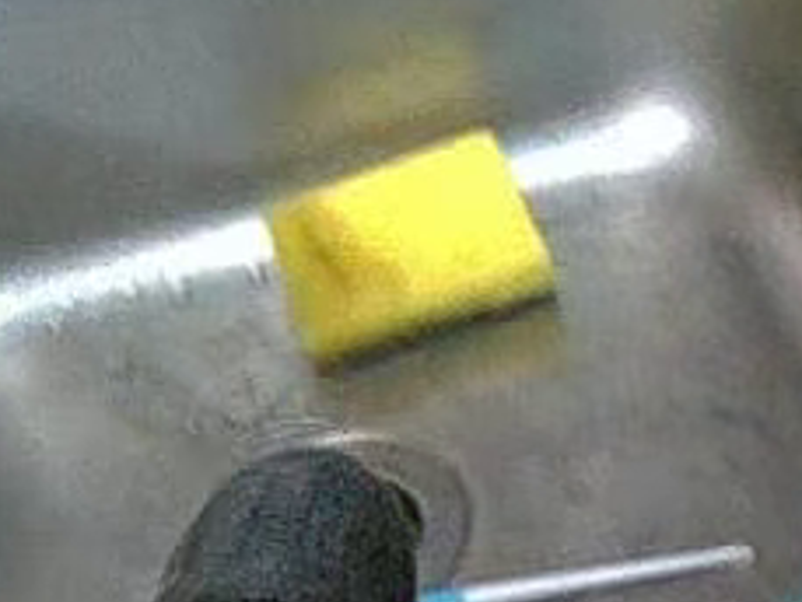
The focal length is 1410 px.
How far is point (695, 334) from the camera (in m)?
0.50
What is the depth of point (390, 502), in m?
0.10
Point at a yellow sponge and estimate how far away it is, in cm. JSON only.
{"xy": [415, 243], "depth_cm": 51.1}
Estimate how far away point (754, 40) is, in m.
0.49
